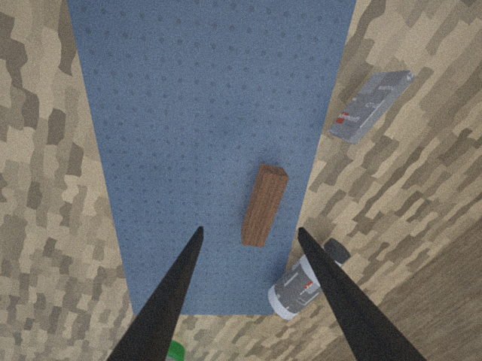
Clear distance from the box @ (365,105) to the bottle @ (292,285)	5.1 in
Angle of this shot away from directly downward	25°
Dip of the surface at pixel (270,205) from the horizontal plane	0°
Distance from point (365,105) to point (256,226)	6.2 in
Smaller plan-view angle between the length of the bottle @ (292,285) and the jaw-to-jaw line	58°
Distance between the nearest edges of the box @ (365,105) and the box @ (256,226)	2.3 in
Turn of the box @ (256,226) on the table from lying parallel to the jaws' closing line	77°
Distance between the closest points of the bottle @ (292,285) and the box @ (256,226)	2.5 in
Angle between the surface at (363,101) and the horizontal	90°
